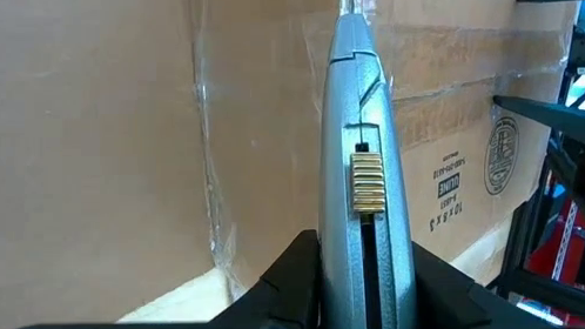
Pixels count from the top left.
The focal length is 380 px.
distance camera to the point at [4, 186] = 5.8 inches.
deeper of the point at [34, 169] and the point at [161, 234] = The point at [161, 234].
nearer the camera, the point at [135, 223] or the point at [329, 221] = The point at [329, 221].
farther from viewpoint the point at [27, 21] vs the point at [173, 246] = The point at [173, 246].
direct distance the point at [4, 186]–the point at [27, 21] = 2.4 inches.
